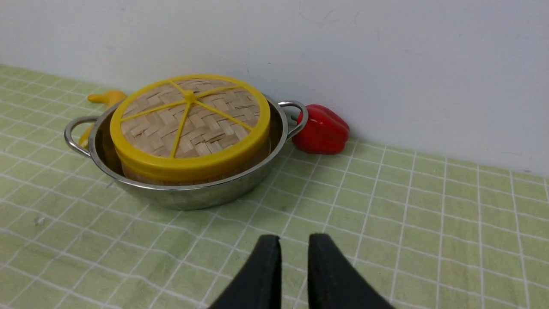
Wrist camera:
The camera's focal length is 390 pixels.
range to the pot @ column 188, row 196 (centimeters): 48.3
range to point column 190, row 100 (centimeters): 54.5
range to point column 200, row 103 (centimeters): 54.5
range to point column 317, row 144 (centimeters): 61.6
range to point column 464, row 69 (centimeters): 55.0
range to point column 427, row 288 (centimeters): 43.9
